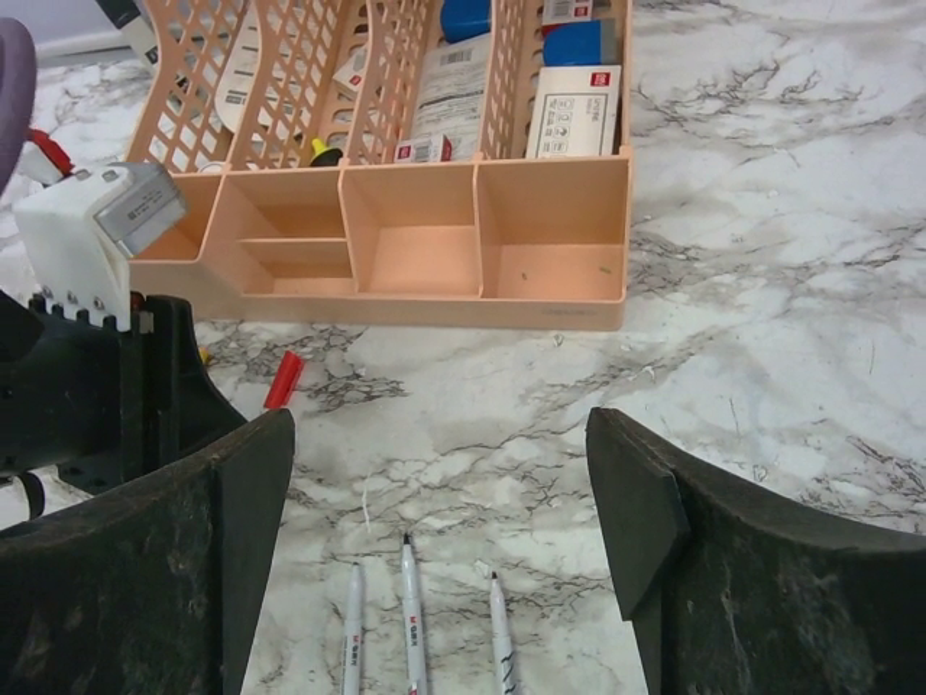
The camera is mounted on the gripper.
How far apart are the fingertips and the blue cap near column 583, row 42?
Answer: approximately 14.4 inches
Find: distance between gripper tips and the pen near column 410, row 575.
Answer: approximately 8.2 inches
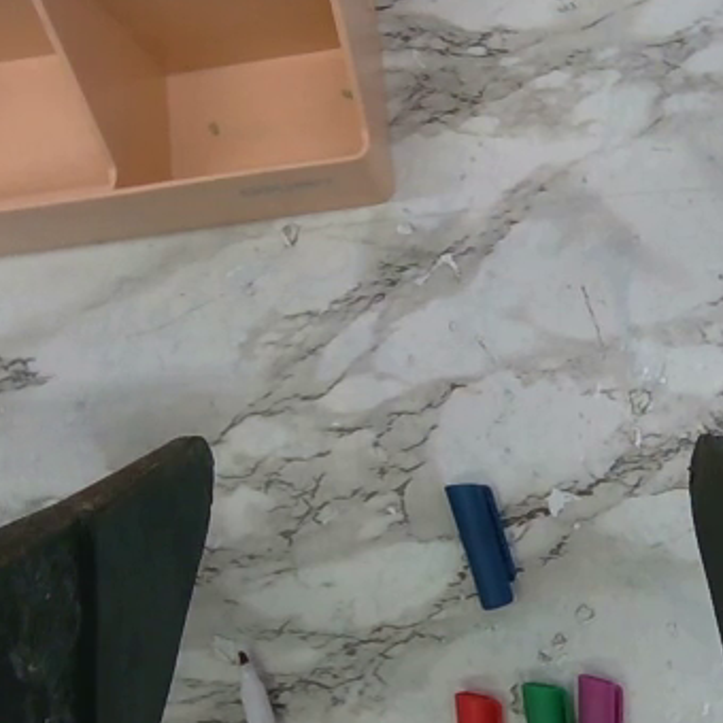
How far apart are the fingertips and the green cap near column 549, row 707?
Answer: approximately 5.8 inches
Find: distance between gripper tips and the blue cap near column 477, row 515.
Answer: approximately 5.0 inches
